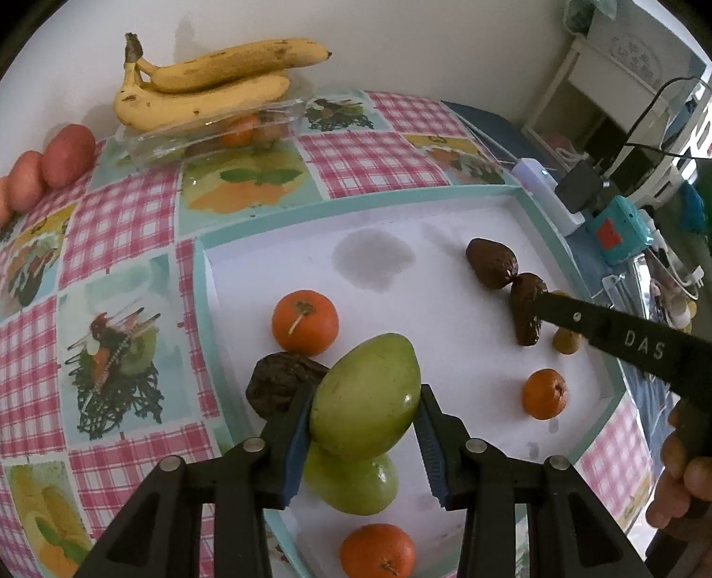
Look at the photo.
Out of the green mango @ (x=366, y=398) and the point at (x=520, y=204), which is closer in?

the green mango @ (x=366, y=398)

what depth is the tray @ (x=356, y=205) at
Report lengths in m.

0.193 m

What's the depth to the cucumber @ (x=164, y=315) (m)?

not in the image

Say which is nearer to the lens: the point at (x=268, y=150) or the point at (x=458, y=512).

the point at (x=458, y=512)

